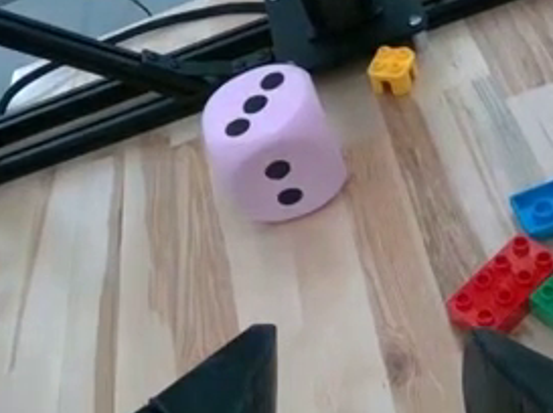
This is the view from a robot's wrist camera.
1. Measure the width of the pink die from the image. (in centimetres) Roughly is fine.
~8 cm.
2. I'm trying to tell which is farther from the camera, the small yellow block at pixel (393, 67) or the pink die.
The small yellow block.
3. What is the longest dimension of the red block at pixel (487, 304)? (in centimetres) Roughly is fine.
~6 cm.
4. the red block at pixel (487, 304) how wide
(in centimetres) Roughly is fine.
~3 cm.
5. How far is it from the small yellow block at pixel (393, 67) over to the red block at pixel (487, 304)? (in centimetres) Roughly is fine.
~22 cm.
